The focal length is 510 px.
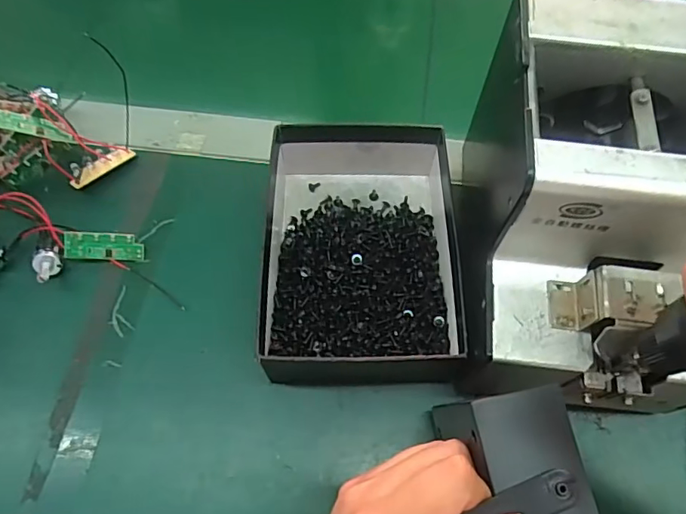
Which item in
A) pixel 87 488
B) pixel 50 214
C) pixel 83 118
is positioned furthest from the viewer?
pixel 83 118

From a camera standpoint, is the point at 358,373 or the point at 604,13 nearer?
the point at 604,13

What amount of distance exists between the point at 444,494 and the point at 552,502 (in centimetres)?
4.6

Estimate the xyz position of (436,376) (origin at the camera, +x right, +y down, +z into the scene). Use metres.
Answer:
(0.058, 0.074, 0.311)

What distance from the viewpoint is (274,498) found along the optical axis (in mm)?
282

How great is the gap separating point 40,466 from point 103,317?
0.290 ft

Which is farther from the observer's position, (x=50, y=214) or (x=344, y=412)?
(x=50, y=214)

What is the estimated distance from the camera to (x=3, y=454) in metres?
0.29

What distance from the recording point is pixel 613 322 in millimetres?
222

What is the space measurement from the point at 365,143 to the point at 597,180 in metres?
0.18

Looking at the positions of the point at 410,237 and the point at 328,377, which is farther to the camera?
the point at 410,237

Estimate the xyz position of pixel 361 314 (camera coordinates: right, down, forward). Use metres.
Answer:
(0.011, 0.036, 0.315)

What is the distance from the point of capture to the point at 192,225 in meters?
0.36

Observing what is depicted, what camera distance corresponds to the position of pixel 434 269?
332 millimetres

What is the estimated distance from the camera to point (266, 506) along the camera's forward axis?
0.920ft

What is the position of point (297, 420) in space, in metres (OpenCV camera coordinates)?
(-0.026, 0.095, 0.299)

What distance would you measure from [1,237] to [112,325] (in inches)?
3.82

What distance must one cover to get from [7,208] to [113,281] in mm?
94

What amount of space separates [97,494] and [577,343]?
26.6cm

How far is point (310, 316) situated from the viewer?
0.31 metres

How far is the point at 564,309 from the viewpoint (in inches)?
9.69

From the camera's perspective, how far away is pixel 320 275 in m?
0.33

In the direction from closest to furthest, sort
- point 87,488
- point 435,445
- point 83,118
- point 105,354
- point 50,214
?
point 435,445, point 87,488, point 105,354, point 50,214, point 83,118
